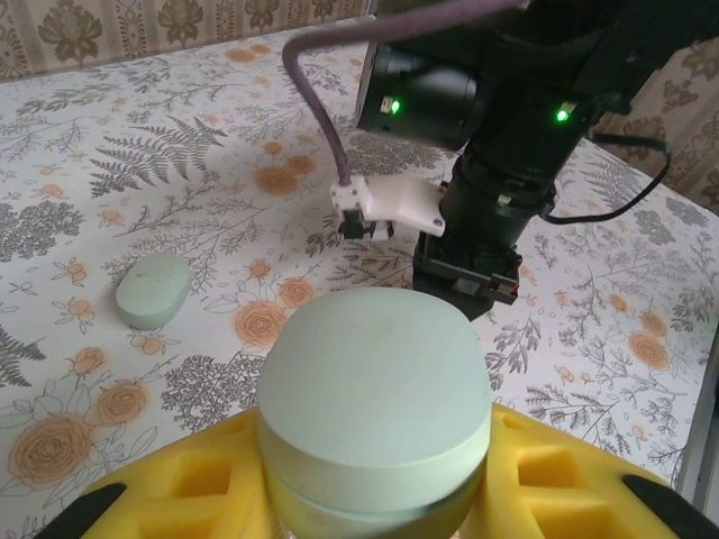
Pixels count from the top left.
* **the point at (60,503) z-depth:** 0.236m.
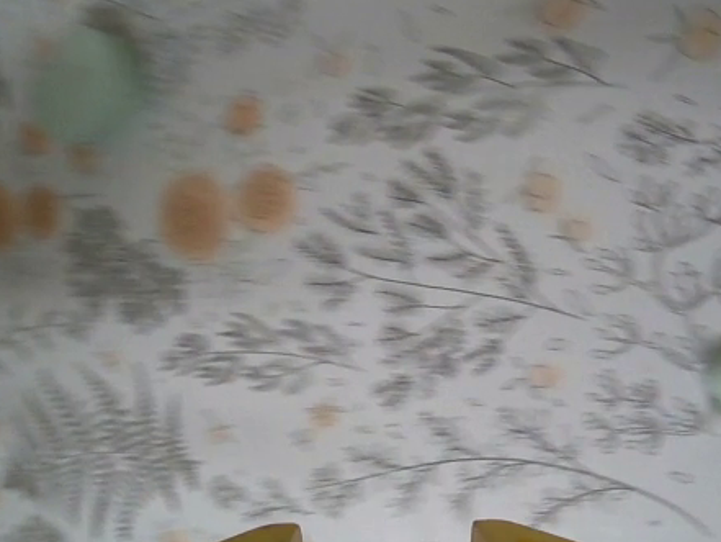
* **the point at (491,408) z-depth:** 0.243m.
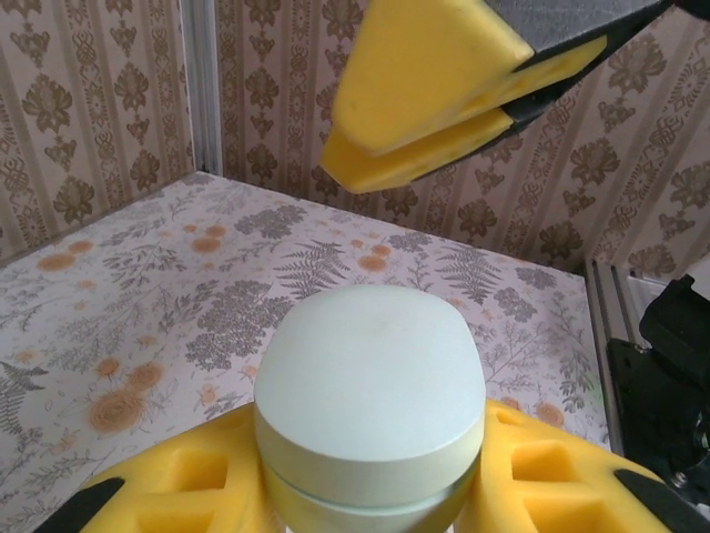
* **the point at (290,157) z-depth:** 0.818m.
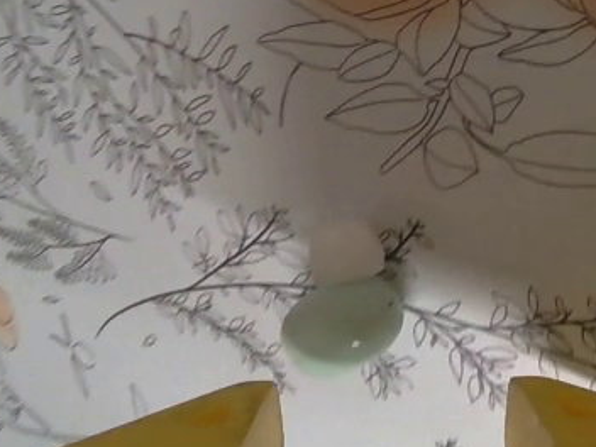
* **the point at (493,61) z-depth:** 0.090m.
